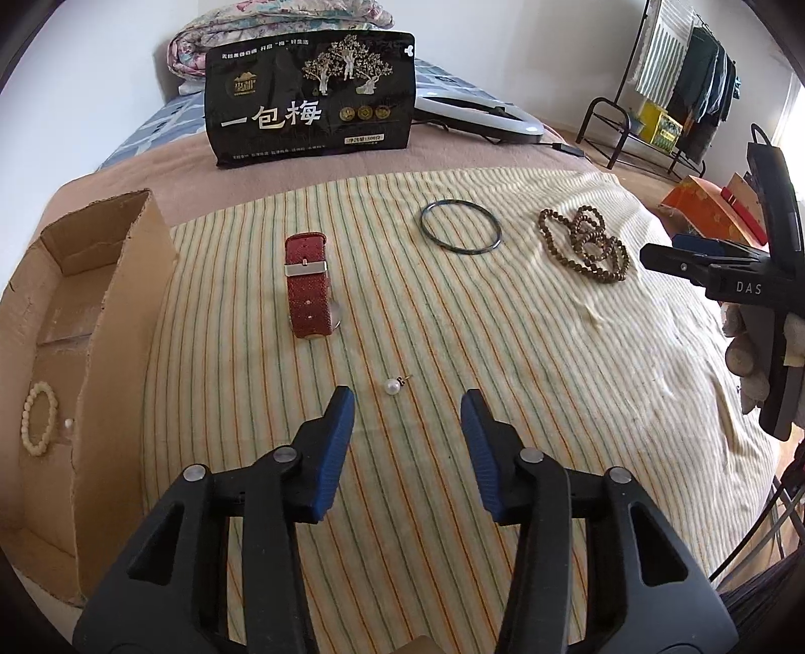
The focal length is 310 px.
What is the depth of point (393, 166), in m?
0.304
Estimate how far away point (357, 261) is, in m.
0.211
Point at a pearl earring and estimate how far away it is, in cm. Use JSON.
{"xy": [393, 386], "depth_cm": 15.5}
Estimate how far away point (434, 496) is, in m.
0.129
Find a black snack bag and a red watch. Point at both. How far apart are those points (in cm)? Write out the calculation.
Black snack bag: pixel (310, 98), depth ≈ 26.2 cm
Red watch: pixel (307, 283), depth ≈ 13.5 cm
Offset across the image ≈ 22.7 cm
Depth offset = 26.2 − 13.5 = 12.7 cm
Total distance = √(offset across the image² + depth offset²) = √(22.7² + 12.7²) = 26.0 cm
